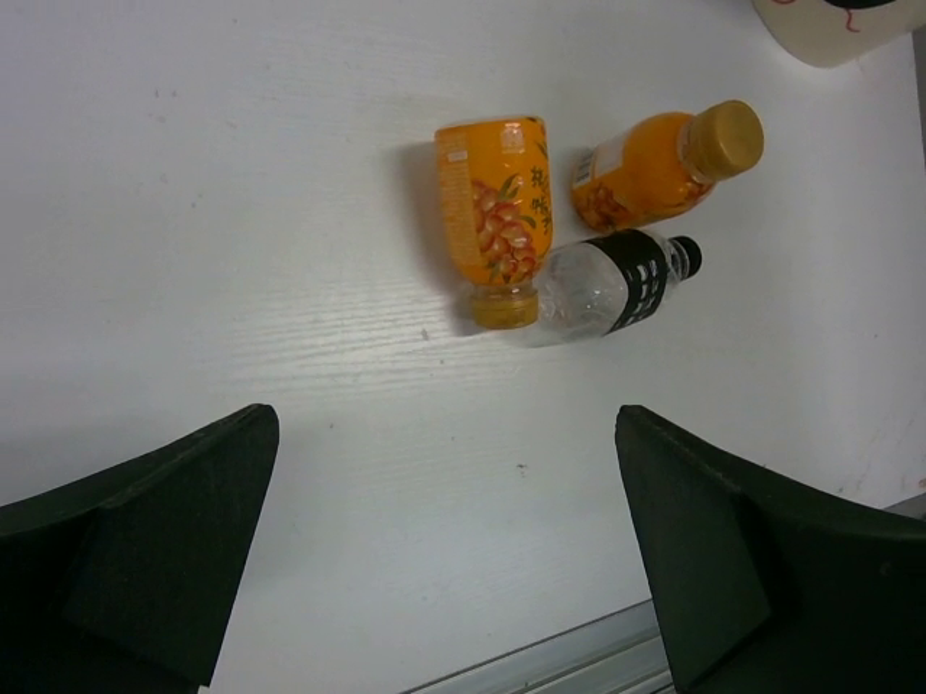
What are the camera-frame x, y, z coordinates of the fruit label, in centimetres? The axes are x right, y down, z forward.
Answer: (1.5, -7.4, 30.5)
